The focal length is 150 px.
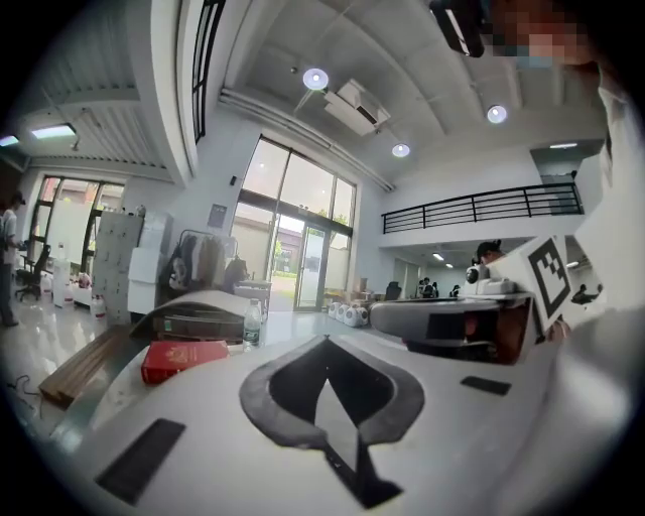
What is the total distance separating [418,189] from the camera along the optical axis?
4.503m

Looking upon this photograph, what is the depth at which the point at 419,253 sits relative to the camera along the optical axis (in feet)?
17.311

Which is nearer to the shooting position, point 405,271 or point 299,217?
point 299,217

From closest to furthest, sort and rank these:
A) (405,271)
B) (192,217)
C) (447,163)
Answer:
(192,217) < (447,163) < (405,271)

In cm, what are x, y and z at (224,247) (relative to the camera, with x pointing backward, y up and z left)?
(-239.7, 23.3, 176.5)

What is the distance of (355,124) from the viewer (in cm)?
330.0

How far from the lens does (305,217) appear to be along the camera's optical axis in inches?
161.16

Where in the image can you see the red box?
(186,360)

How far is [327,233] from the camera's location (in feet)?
14.799

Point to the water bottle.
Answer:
(253,324)

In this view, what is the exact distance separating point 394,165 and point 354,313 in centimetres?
584.5

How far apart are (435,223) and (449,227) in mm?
486

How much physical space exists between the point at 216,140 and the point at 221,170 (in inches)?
32.42

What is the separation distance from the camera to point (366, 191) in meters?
5.198

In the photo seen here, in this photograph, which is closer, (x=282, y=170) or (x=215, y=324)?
(x=215, y=324)

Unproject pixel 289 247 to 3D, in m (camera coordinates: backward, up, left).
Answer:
(-3.868, 0.342, 0.905)

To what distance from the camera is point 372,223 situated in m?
5.279

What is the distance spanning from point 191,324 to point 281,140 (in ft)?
15.330

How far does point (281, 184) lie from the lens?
370.7 centimetres
